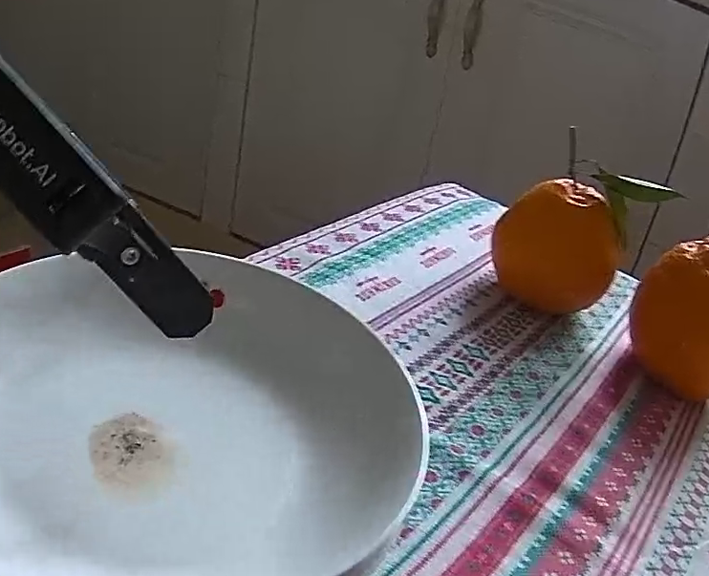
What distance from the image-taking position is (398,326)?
37.5 centimetres

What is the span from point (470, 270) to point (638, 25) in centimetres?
67.5

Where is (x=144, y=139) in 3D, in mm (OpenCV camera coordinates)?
(-432, -329, 1463)

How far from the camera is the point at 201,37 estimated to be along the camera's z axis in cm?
129.5

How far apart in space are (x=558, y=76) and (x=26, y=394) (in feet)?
3.079

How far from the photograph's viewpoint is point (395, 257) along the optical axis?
17.17 inches

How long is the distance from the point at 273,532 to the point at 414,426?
5.9cm

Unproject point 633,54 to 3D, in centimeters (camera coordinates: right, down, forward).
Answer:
(40.4, -34.5, 92.7)

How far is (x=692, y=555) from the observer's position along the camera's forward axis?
0.279m

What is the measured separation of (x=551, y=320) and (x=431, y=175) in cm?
77.0

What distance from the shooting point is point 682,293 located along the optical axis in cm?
36.7

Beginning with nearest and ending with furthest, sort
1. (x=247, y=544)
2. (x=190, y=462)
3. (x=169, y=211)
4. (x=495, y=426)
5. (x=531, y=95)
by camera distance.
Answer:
(x=247, y=544) → (x=190, y=462) → (x=495, y=426) → (x=531, y=95) → (x=169, y=211)

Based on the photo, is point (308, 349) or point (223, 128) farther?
point (223, 128)

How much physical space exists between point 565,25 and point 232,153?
68.5 centimetres

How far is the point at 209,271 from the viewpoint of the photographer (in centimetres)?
29.9

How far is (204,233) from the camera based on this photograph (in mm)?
1472

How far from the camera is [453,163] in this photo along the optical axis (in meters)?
1.140

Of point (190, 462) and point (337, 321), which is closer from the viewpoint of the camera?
point (190, 462)

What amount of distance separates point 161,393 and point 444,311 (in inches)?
7.31

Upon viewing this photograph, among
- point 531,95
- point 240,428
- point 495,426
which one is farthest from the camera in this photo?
point 531,95

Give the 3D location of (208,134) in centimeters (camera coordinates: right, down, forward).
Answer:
(-27.5, -31.1, 137.5)

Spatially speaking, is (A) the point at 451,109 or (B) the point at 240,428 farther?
(A) the point at 451,109

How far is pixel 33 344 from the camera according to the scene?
260mm
